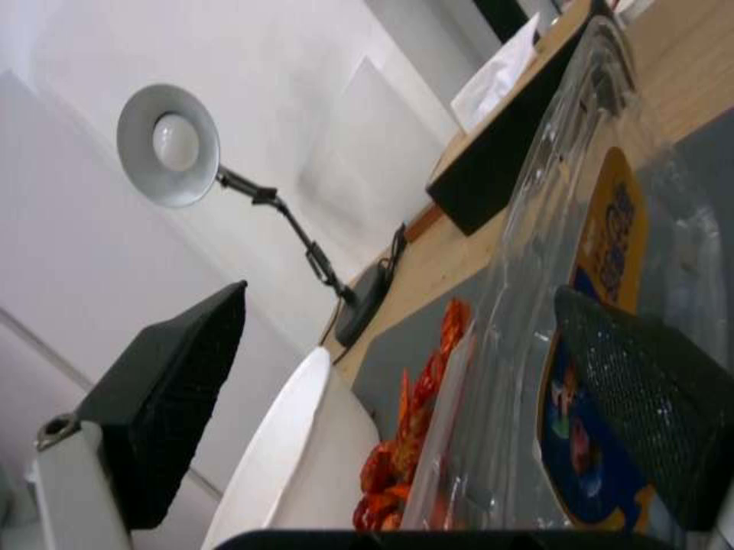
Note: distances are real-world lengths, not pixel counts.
Please estimate how far the spot at 21,111 lies from the spot at 66,174. Answer in a sentence.
Answer: The spot at 21,111 and the spot at 66,174 are 0.159 m apart.
Please estimate how far the spot at 352,440 lies from the spot at 342,31. Answer in a sentence.
Answer: The spot at 352,440 and the spot at 342,31 are 0.465 m apart.
Please estimate how far the spot at 99,351 lies from the spot at 383,221. Answer in a sentence.
Answer: The spot at 99,351 and the spot at 383,221 are 0.957 m apart.
The spot at 383,221 and the spot at 342,31: which of them is farther from the lens? Answer in a sentence.
Answer: Between the spot at 383,221 and the spot at 342,31, the one lying at greater depth is the spot at 383,221.
What's the depth of the spot at 99,351 in this frame? Answer in a sentence.
Answer: The spot at 99,351 lies at roughly 1.121 m from the camera.
